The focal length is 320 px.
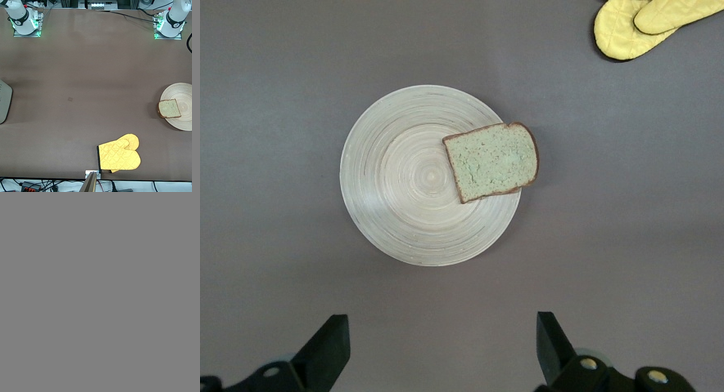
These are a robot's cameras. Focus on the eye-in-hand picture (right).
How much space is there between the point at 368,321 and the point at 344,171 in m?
0.292

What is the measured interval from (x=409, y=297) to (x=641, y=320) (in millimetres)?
432

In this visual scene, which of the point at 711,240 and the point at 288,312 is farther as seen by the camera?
the point at 288,312

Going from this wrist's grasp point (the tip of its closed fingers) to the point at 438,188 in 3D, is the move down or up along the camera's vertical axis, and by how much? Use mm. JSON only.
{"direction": "up", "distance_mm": 81}

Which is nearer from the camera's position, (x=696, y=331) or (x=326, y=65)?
(x=326, y=65)

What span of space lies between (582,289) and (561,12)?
1.562ft

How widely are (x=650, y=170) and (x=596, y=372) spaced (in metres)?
0.524

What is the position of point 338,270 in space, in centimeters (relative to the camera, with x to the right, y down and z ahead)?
(-23.8, 13.4, 59.5)

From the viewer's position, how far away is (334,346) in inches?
5.26

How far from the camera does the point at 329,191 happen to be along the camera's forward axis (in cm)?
57.4

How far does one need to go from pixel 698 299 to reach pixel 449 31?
2.109ft

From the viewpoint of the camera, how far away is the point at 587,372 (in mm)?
99

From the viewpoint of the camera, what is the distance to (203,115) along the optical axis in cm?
55.7

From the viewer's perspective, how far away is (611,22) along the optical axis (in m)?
0.493

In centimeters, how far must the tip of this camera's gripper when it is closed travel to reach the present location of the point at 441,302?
45.2

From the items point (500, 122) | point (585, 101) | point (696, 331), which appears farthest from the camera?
point (696, 331)

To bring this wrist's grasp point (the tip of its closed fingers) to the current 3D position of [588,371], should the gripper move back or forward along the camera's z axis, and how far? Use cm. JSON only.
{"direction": "back", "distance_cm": 6.5}

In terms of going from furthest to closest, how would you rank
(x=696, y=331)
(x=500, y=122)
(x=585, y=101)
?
(x=696, y=331) > (x=585, y=101) > (x=500, y=122)

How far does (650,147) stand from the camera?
1.736 feet

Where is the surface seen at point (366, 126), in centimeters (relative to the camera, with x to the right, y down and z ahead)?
(-16.1, -12.1, 52.0)

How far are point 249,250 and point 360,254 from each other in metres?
0.212

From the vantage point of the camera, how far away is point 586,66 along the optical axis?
51.8 cm

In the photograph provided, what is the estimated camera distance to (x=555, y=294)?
0.582 metres

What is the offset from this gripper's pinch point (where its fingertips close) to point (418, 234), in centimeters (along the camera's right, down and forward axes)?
(-7.1, -0.1, 39.3)

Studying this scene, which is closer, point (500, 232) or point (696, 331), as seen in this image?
point (500, 232)

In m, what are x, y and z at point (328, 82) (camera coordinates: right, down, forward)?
(-0.233, -0.203, 0.542)

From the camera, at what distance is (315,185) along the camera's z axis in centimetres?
57.2
